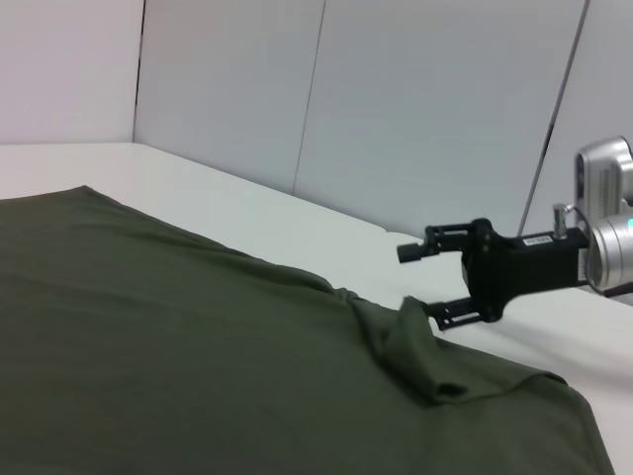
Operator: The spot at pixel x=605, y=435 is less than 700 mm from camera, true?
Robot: Yes
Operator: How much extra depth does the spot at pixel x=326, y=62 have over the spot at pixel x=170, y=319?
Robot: 432 mm
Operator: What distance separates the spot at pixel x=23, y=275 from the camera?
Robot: 549 mm
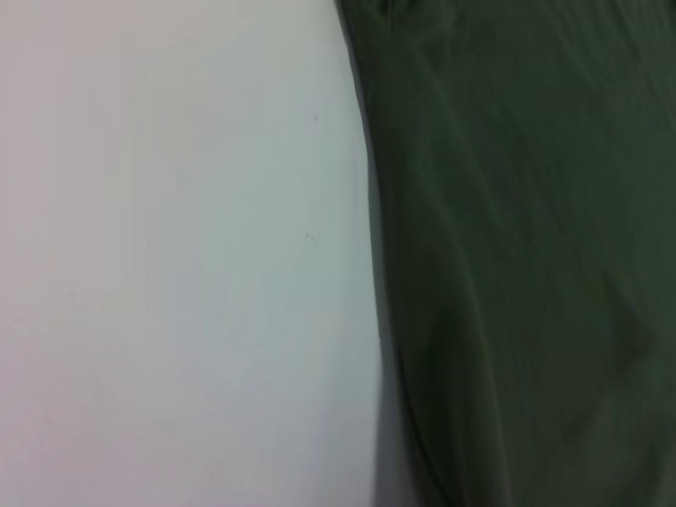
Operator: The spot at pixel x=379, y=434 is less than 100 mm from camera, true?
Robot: No
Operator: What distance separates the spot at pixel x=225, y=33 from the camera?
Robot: 206 mm
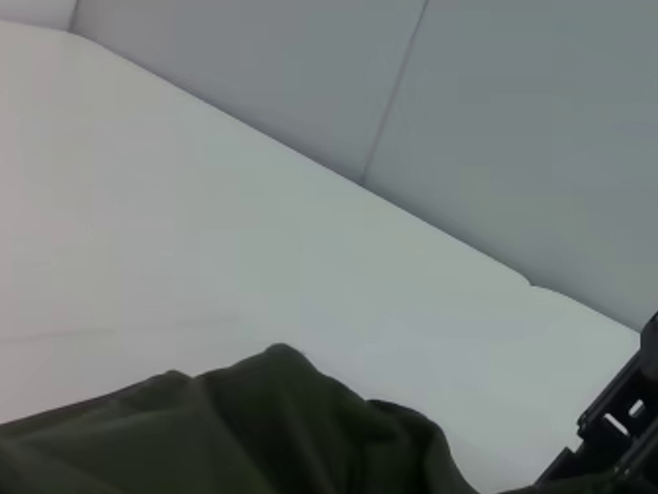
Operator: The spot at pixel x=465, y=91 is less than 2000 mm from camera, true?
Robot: Yes
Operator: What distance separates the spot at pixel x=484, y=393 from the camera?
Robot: 661 mm
